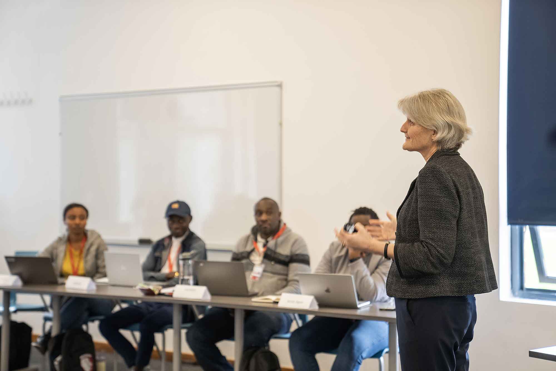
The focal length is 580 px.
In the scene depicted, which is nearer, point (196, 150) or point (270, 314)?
point (270, 314)

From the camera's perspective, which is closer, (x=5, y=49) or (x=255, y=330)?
(x=255, y=330)

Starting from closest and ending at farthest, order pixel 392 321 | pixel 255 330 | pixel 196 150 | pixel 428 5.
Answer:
pixel 392 321 < pixel 255 330 < pixel 428 5 < pixel 196 150

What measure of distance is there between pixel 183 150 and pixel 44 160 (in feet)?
5.05

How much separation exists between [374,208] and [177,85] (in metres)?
2.07

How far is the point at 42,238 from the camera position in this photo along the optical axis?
553 centimetres

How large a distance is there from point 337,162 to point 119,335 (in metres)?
2.01

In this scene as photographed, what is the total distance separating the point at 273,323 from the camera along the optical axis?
3529 mm

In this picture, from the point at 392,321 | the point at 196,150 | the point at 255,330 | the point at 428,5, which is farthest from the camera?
the point at 196,150

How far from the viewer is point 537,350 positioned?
6.97ft

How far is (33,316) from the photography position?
5.64 metres

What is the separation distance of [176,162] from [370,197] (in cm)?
176

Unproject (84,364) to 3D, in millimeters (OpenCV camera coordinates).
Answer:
(-1280, 1183, 3824)

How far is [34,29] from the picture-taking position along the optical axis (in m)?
5.66

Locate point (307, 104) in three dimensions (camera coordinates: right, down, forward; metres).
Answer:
(0.23, -0.64, 4.55)

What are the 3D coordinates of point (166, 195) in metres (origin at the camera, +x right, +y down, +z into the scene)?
(-0.97, 0.09, 5.05)

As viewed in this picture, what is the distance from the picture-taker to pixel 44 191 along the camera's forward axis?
5551 mm

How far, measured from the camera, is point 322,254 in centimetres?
450

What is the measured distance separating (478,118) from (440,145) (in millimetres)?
2187

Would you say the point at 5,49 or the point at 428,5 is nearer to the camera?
the point at 428,5

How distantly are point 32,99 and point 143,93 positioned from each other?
50.4 inches

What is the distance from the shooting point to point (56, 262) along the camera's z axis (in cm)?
442

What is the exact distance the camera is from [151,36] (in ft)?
17.1
